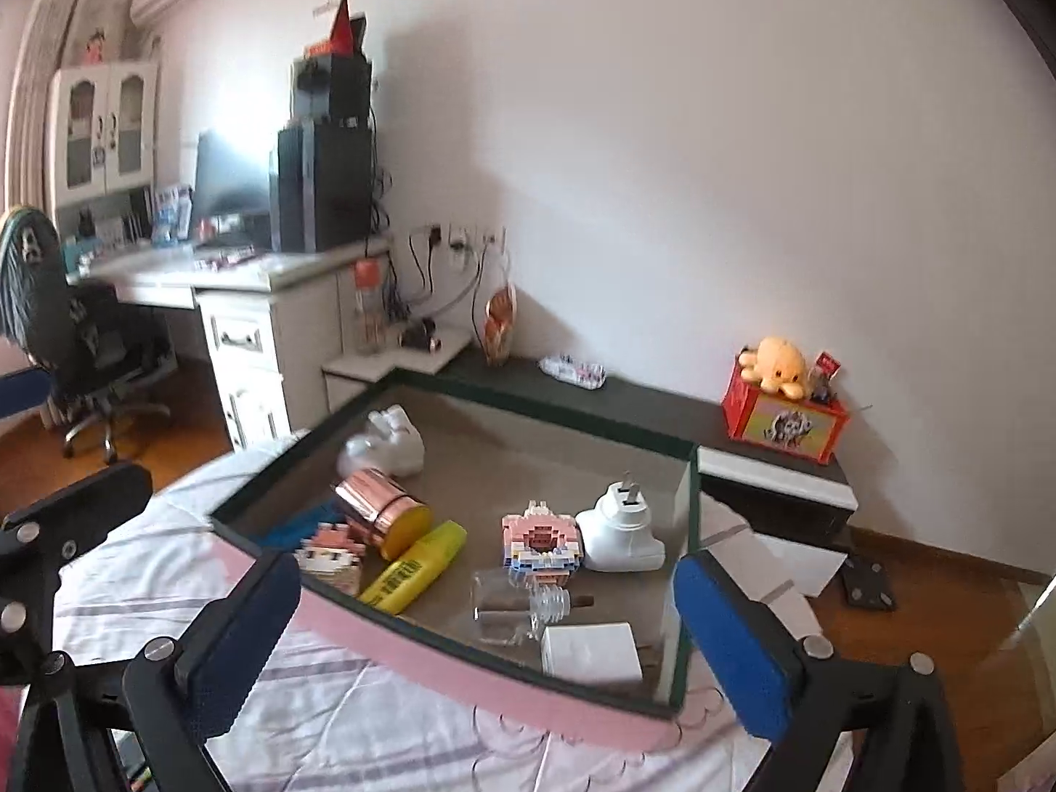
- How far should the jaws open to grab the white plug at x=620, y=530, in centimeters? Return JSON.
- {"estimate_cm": 4.6}
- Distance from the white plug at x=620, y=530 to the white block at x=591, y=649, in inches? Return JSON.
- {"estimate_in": 3.2}
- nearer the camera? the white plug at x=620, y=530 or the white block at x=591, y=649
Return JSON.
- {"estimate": "white block"}
